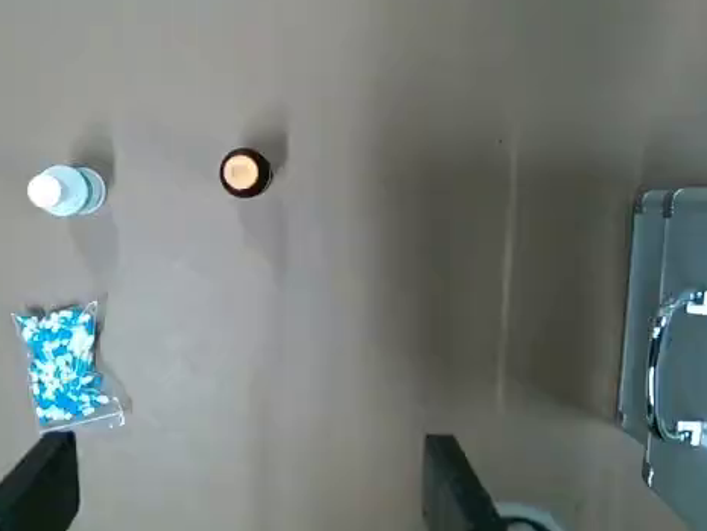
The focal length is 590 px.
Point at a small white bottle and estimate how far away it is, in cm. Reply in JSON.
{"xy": [67, 190], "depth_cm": 52.2}
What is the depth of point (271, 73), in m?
0.58
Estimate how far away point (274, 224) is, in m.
0.60
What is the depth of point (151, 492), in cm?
63.1
